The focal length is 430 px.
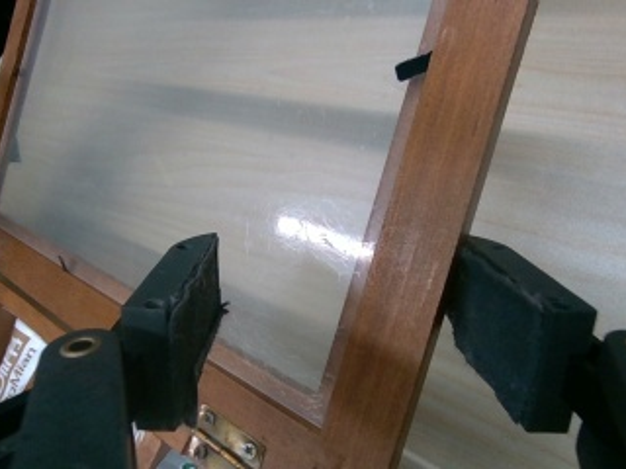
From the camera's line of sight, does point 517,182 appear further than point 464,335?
Yes

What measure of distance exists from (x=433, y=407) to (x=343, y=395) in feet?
0.23

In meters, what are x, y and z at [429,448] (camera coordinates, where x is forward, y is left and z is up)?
(0.142, -0.039, -0.071)

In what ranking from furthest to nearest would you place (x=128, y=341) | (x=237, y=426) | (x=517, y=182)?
(x=517, y=182) > (x=237, y=426) > (x=128, y=341)

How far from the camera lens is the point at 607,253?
144 millimetres

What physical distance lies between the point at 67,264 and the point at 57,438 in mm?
159

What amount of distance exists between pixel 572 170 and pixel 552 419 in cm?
11.8

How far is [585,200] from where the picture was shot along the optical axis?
0.15 metres

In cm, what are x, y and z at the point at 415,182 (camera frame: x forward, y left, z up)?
(8.7, -2.1, 1.0)

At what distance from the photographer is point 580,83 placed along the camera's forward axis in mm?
172

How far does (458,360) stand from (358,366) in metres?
0.07

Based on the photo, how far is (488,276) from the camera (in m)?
0.08

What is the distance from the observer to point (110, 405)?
2.07 inches

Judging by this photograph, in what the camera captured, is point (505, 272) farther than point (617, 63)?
No

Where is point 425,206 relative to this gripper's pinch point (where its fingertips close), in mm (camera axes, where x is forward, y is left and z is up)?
(-28, -18, 12)

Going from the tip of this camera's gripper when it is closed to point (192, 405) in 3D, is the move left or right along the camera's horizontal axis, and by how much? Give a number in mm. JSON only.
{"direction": "left", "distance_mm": 27}

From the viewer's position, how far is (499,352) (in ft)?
0.25

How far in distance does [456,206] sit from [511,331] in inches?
0.96

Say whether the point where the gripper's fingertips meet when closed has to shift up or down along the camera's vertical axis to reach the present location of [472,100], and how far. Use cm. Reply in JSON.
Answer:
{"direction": "up", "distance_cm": 3.2}

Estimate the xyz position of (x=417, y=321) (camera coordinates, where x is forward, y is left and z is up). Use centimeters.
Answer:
(8.3, -2.0, -1.7)

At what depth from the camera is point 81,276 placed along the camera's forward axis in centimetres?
17.7

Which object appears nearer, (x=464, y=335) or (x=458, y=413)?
(x=464, y=335)

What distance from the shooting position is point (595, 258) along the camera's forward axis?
0.14 meters

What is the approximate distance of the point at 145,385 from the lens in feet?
0.23

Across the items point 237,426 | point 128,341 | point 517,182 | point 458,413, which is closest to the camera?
point 128,341

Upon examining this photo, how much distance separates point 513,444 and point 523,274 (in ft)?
0.28

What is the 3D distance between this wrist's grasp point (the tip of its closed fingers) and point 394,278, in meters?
0.03
